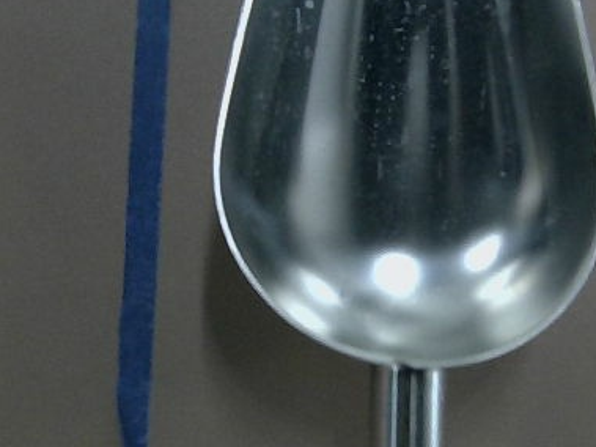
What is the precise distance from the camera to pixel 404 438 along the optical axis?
204 mm

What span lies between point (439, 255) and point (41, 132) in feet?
0.40

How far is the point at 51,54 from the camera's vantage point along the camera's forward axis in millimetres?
222

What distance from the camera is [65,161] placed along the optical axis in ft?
0.72

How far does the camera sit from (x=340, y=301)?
0.18 m

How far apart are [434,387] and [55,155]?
0.426 ft

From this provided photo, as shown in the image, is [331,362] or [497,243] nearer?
[497,243]

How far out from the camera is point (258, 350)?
0.707ft

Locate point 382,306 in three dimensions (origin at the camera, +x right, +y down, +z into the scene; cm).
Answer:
(2.2, 2.1, 18.5)

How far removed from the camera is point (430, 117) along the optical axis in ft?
0.64

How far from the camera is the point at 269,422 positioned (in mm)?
214

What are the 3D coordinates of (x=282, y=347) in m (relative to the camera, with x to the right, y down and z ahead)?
(-0.005, 0.037, 0.216)

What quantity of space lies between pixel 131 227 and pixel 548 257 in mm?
119

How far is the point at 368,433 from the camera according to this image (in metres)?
0.21

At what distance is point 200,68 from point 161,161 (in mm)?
30

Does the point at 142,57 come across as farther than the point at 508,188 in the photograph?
Yes

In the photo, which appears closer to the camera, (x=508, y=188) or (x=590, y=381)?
(x=508, y=188)

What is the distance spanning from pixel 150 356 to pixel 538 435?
119mm

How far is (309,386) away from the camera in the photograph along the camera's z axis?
215 millimetres

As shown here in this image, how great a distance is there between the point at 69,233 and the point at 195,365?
53 mm

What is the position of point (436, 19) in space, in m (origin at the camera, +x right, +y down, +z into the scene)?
(0.038, -0.056, 0.200)
